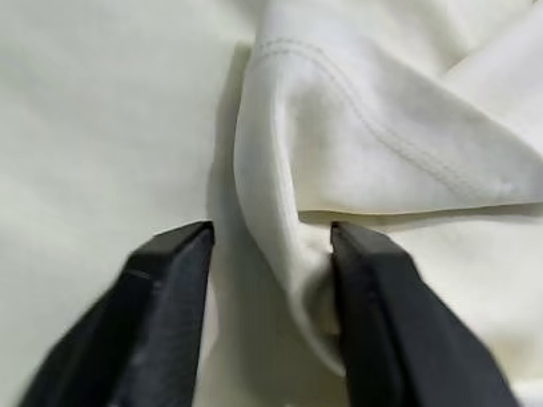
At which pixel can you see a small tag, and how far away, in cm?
This photo doesn't show any small tag.
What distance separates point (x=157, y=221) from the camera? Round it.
10 cm.
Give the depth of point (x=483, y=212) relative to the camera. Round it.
13 cm.
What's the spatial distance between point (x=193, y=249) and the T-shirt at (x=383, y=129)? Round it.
6 cm.
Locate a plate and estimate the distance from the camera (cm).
I don't see any plate in this image.
